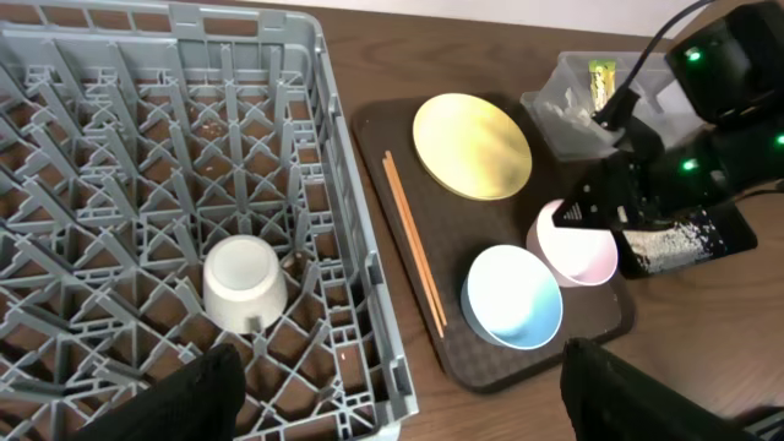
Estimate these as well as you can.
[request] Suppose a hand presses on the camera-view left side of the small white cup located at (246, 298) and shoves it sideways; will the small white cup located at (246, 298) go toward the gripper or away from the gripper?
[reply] Toward the gripper
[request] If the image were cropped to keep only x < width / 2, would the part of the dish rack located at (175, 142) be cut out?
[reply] No
